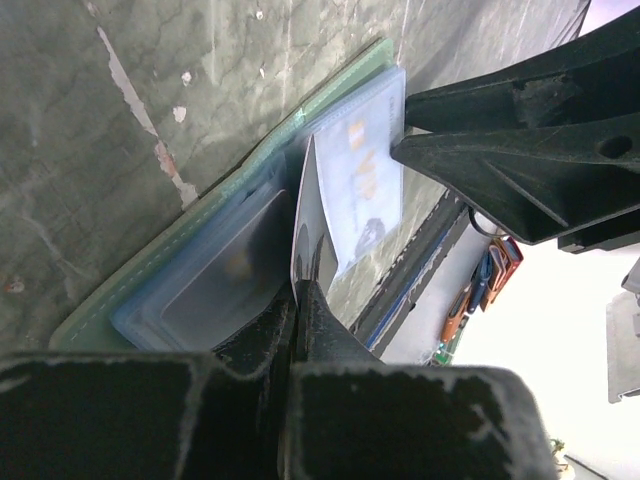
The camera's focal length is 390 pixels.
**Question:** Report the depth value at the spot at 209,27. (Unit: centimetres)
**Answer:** 9.6 cm

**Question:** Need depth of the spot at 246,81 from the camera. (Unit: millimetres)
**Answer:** 112 mm

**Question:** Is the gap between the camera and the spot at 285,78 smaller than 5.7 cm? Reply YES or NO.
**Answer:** NO

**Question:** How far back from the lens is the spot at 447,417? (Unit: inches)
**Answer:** 1.2 in

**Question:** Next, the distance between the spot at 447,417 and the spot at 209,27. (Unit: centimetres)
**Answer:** 10.0 cm

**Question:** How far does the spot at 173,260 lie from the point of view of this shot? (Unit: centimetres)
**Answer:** 11.4 cm

